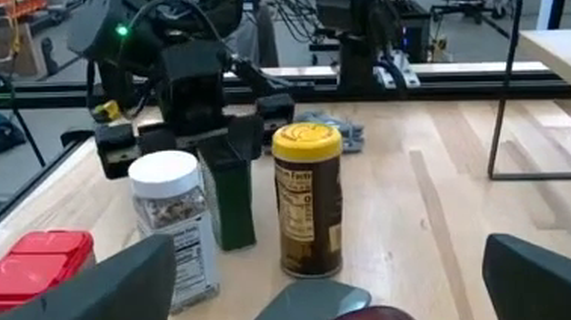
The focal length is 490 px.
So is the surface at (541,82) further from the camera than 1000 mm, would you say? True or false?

false

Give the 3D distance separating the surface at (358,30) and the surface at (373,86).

around 83 mm

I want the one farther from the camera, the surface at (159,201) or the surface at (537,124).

the surface at (537,124)

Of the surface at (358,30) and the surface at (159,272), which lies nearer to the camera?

the surface at (159,272)

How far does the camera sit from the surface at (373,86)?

around 698 mm

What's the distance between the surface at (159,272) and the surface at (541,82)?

around 717 mm

